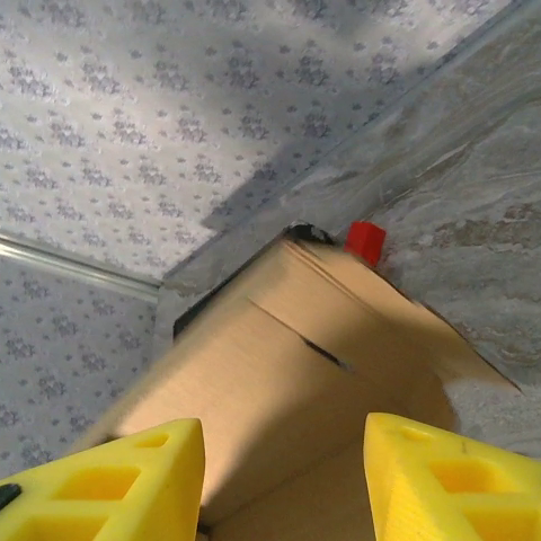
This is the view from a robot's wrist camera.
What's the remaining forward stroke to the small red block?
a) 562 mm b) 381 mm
b
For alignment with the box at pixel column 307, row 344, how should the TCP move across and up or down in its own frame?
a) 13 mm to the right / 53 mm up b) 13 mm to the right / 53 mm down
b
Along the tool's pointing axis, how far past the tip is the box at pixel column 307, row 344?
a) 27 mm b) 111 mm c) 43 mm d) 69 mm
b
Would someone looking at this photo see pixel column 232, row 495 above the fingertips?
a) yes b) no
b
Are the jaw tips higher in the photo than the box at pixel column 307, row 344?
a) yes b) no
b
